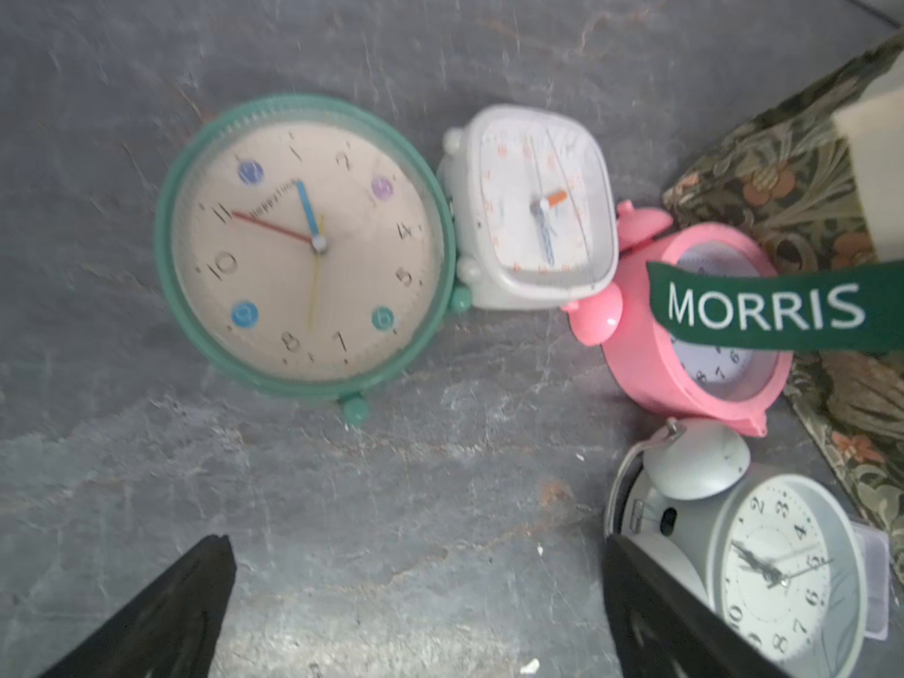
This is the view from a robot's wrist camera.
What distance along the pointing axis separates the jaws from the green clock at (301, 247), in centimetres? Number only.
10.9
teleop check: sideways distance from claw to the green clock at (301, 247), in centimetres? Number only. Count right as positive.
-5.0
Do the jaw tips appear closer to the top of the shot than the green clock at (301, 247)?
no
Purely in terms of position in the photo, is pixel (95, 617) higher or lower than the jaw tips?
lower
